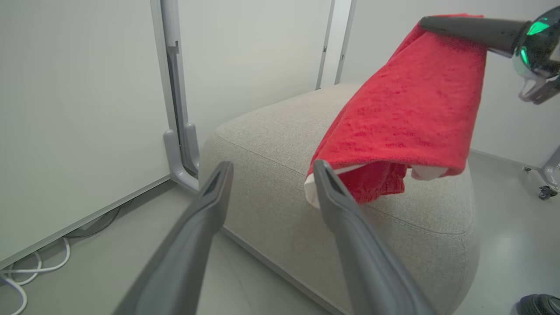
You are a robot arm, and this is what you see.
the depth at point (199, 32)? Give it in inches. 25.9 in.
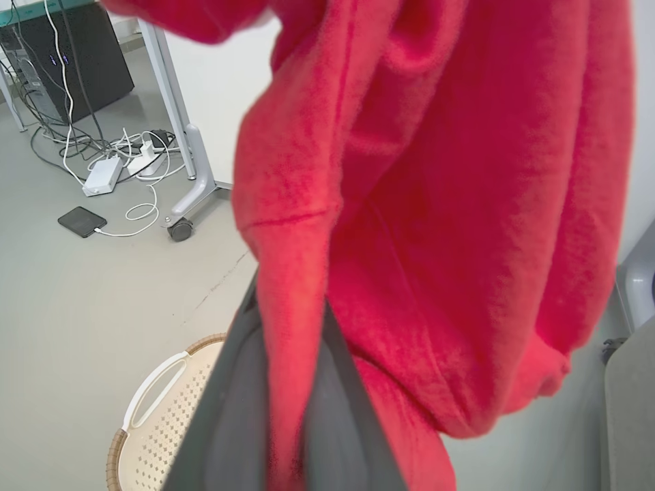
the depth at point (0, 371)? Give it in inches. 23.0 in.
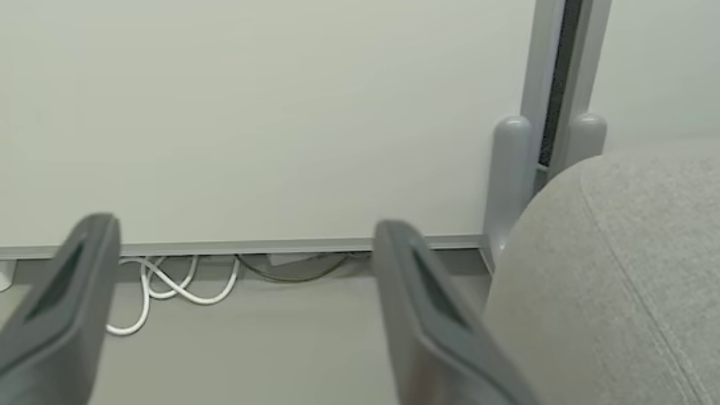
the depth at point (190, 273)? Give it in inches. 34.8 in.
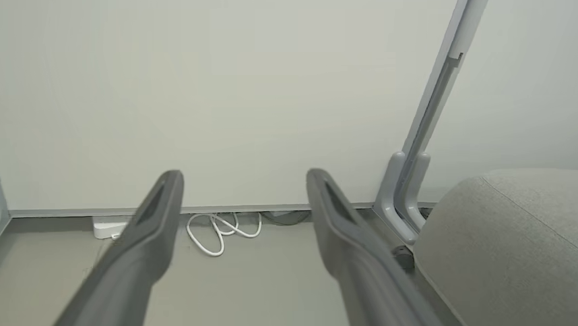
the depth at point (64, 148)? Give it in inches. 24.8 in.
